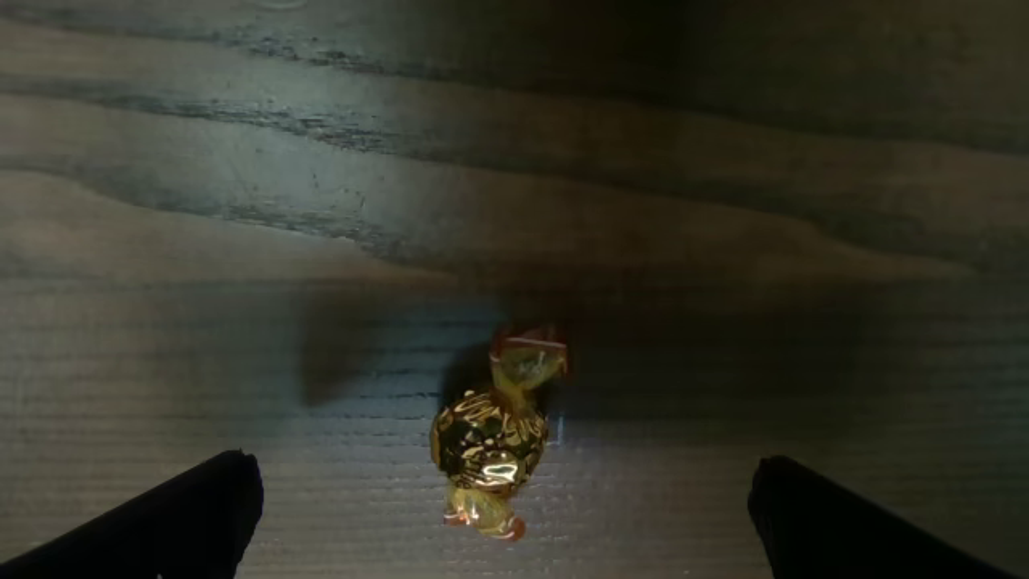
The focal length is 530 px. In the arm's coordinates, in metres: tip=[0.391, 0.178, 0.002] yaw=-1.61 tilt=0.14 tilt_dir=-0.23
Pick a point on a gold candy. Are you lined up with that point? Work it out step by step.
Gold candy: pixel (489, 459)
Where the gripper would land: (513, 454)
Error right in the picture ~ -0.004 m
Error up in the picture ~ -0.001 m
Picture right, in the arm's axes = (cos(yaw), sin(yaw)) = (cos(-1.61), sin(-1.61)) = (-0.039, -0.999)
Picture up, in the arm's axes = (-sin(yaw), cos(yaw)) = (0.999, -0.039)
Move = error right * picture right + error up * picture up = -0.004 * (-0.039, -0.999) + (-0.001) * (0.999, -0.039) = (-0.001, 0.004) m
New position = tip + move = (0.391, 0.178) + (-0.001, 0.004) = (0.390, 0.182) m
Length of the move = sqrt((-0.001)**2 + 0.004**2) = 0.004 m
Lined up (within 0.02 m)? 0.004 < 0.02, so yes
